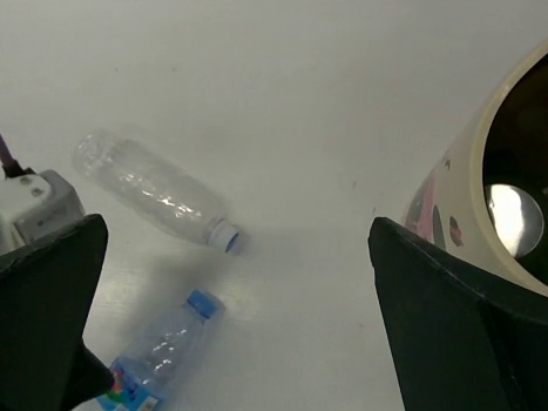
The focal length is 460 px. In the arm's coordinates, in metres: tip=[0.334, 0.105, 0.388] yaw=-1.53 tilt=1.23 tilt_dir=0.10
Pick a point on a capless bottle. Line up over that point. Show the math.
Capless bottle: pixel (153, 190)
Where the gripper would land: (308, 304)
Gap right in the image ≈ -0.170 m
Gap up in the image ≈ 0.124 m
Image right, in the arm's axes = (cos(yaw), sin(yaw)) = (cos(-1.53), sin(-1.53)) = (0.041, -0.999)
Image up, in the arm's axes = (-sin(yaw), cos(yaw)) = (0.999, 0.041)
Move = gap right * image right + gap up * image up = -0.170 * (0.041, -0.999) + 0.124 * (0.999, 0.041) = (0.117, 0.175) m
Goal = tip + move = (0.334, 0.105) + (0.117, 0.175) = (0.451, 0.280) m
Length of the move = sqrt(0.117^2 + 0.175^2) = 0.211 m
Lined up before moving (within 0.02 m)? 0.211 >= 0.02, so no
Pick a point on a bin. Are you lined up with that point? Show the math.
Bin: pixel (448, 183)
Where the gripper would land: (308, 304)
Gap right in the image ≈ 0.109 m
Gap up in the image ≈ 0.063 m
Image right, in the arm's axes = (cos(yaw), sin(yaw)) = (cos(-1.53), sin(-1.53)) = (0.041, -0.999)
Image up, in the arm's axes = (-sin(yaw), cos(yaw)) = (0.999, 0.041)
Move = gap right * image right + gap up * image up = 0.109 * (0.041, -0.999) + 0.063 * (0.999, 0.041) = (0.067, -0.106) m
Goal = tip + move = (0.334, 0.105) + (0.067, -0.106) = (0.401, -0.001) m
Length of the move = sqrt(0.067^2 + (-0.106)^2) = 0.125 m
Lined up (within 0.02 m)? 0.125 >= 0.02, so no
